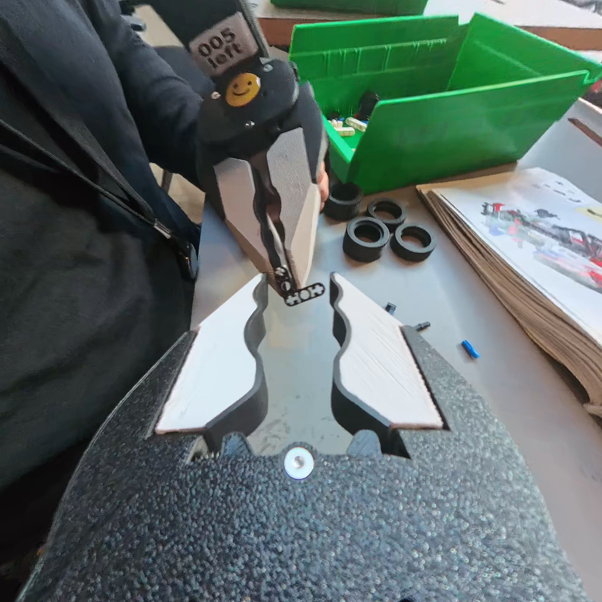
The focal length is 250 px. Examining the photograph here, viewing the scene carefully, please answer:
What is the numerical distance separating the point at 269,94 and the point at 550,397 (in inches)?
11.68

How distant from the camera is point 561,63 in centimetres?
29.3

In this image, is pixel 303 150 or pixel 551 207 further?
pixel 551 207

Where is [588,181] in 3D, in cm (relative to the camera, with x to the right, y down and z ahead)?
(38.2, -15.9, 33.5)

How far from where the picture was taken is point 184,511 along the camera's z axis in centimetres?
4.5

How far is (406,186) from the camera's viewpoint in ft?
1.049

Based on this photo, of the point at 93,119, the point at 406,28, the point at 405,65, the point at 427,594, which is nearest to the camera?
the point at 427,594

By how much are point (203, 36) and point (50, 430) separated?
0.757 feet

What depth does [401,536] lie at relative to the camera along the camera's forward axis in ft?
0.138

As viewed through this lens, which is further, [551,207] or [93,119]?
[551,207]

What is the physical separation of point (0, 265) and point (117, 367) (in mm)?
75

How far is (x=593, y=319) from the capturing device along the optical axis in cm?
18.5

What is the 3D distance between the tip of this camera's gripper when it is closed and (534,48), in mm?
446

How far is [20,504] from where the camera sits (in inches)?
5.88

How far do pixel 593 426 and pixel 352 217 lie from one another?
261mm

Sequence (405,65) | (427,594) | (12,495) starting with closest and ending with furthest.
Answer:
(427,594) → (12,495) → (405,65)

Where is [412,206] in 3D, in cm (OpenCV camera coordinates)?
(13.2, -11.2, 30.1)

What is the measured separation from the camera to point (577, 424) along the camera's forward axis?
184 mm

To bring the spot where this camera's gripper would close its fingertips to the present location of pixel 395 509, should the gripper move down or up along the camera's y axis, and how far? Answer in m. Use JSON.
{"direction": "down", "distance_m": 0.051}

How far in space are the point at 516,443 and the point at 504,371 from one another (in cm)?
5.2

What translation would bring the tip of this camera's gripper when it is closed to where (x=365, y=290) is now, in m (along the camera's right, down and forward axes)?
(0.061, 0.004, 0.086)

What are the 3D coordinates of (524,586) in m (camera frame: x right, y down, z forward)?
(0.033, 0.042, 0.038)

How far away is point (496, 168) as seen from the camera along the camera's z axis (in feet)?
1.135

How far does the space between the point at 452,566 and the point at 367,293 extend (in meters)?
0.207

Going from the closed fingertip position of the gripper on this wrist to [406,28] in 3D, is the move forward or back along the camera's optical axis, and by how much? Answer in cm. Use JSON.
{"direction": "forward", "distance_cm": 18.8}

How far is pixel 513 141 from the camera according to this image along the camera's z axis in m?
0.311

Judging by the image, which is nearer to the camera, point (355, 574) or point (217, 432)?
point (355, 574)
